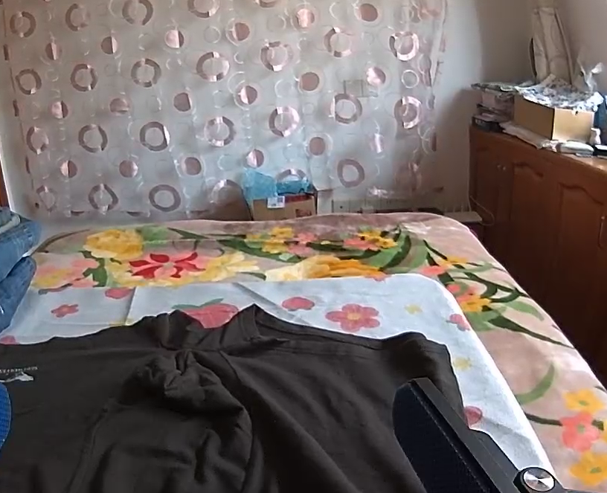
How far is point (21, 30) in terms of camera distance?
1.870 m

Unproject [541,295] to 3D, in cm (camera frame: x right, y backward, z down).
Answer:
(95.5, -168.4, 18.0)

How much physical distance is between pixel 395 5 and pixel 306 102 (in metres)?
0.651

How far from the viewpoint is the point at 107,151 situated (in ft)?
6.864

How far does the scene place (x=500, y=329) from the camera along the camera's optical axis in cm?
79.2

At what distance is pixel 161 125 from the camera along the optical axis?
6.811 ft

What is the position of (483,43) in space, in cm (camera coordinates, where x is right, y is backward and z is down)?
(93.3, -205.1, -97.9)

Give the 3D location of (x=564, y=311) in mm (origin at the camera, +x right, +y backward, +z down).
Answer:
(981, -1533, 221)

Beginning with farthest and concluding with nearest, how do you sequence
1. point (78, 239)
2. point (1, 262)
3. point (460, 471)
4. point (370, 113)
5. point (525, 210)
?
1. point (370, 113)
2. point (525, 210)
3. point (78, 239)
4. point (1, 262)
5. point (460, 471)

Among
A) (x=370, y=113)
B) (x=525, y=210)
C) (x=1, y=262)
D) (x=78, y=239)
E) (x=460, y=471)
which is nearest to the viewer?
(x=460, y=471)

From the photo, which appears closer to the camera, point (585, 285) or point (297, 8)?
point (585, 285)

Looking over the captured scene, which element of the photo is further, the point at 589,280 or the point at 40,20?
the point at 40,20

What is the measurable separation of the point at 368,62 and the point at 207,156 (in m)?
0.880

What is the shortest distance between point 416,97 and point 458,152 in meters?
0.340

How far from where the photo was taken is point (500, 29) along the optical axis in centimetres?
203.0

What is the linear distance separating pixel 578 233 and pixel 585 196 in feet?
0.437

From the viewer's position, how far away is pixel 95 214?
2.182 meters

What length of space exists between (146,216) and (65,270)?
1112 mm

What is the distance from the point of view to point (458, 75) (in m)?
2.094

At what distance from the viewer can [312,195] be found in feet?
6.780

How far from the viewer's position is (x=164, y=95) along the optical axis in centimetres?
203.7

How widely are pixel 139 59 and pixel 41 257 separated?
1199mm

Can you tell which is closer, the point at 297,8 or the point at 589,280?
the point at 589,280
